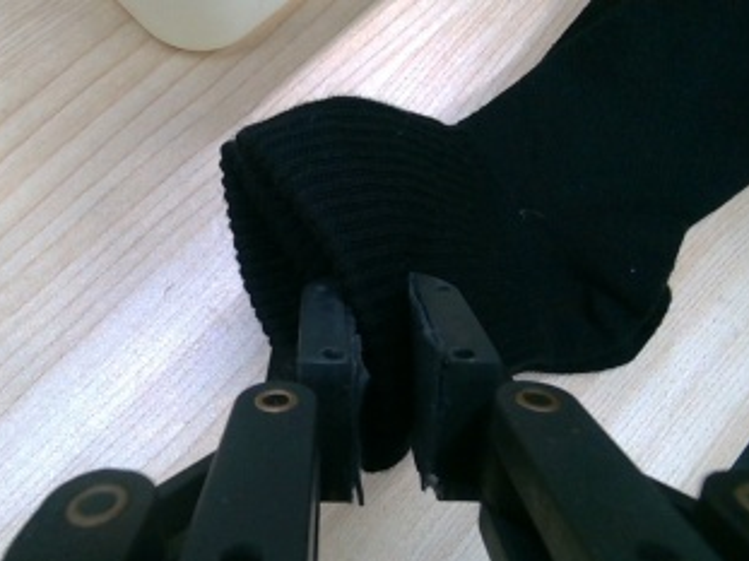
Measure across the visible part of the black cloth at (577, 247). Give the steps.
Actual size ≈ 10.3 cm
Edge pixels: (516, 84), (620, 362)
Apparent size = √((620 − 516)² + (362 − 84)²) = 297 px
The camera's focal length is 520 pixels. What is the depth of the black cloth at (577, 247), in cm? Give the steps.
Depth = focal length × actual size ÷ apparent size = 520 × 10.3 ÷ 297 = 18.0 cm
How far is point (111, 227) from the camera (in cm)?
17.5
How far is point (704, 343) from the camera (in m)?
0.182
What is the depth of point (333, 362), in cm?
7.7
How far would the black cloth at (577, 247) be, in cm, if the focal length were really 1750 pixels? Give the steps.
Depth = focal length × actual size ÷ apparent size = 1750 × 10.3 ÷ 297 = 60.7 cm
